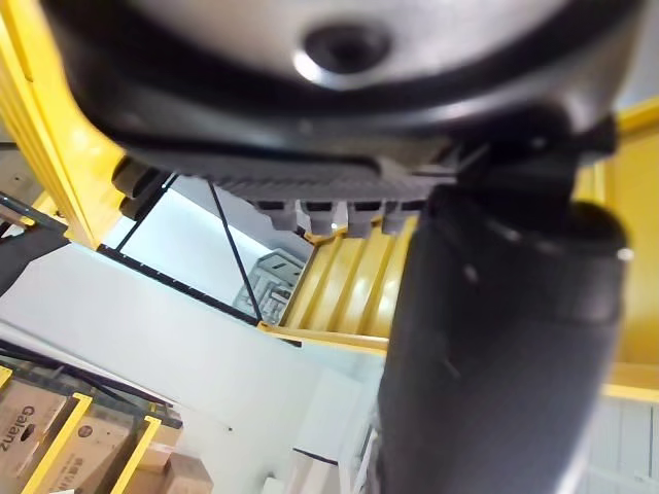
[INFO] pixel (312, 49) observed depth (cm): 3.8
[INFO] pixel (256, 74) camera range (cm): 4.0
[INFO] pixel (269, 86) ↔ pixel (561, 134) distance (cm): 4.2
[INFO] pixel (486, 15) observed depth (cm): 3.6
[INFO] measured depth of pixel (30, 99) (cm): 29.8
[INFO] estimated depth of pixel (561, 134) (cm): 4.5
